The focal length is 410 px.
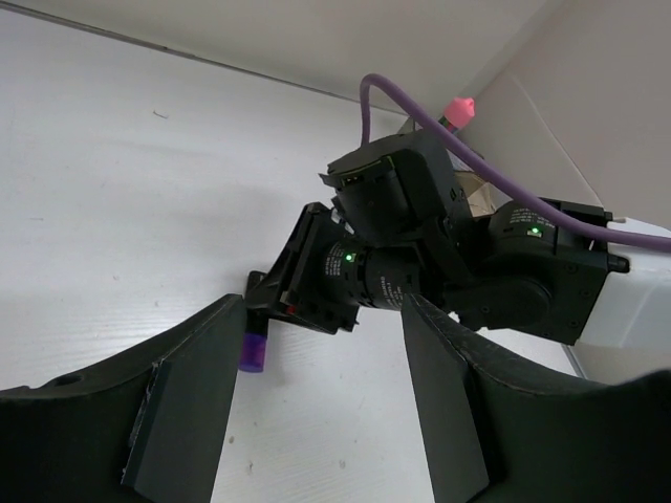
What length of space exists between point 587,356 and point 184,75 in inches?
30.45

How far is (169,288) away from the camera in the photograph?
379 millimetres

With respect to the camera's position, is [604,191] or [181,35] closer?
[181,35]

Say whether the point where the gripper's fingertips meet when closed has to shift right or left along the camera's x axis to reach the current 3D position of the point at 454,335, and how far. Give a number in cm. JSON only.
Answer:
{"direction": "right", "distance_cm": 3.4}

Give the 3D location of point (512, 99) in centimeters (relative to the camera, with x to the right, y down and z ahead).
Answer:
(34.6, -31.6, 81.2)

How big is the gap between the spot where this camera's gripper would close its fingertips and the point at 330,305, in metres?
0.193

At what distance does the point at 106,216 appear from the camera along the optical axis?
38.3cm

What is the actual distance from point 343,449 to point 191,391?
33.2 cm

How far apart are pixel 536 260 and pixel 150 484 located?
20.0 cm

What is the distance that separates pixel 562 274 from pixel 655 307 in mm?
47

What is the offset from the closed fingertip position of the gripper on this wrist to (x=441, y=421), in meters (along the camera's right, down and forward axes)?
(0.029, 0.021, -0.057)

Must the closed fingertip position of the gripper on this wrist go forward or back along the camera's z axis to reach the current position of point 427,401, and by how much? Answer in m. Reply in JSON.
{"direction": "back", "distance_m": 0.041}

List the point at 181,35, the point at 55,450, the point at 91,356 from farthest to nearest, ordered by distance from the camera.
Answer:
the point at 181,35
the point at 91,356
the point at 55,450

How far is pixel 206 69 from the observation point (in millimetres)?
562

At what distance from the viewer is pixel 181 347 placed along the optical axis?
9.4 cm

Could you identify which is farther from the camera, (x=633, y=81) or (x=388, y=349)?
(x=633, y=81)

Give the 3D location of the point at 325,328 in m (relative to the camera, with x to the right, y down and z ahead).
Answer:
(-0.011, 0.059, 0.343)

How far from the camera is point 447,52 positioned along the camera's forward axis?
2.400ft

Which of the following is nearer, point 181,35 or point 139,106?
point 139,106

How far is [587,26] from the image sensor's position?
68.9 cm

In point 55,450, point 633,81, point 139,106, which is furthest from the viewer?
point 633,81

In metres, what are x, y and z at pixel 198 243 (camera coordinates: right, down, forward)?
(-0.143, -0.014, 0.420)

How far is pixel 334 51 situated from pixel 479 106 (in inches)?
14.83

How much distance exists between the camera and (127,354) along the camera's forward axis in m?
0.090

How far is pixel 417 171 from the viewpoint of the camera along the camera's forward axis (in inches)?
8.95

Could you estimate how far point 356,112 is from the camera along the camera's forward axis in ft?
2.332

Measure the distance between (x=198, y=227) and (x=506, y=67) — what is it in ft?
2.332
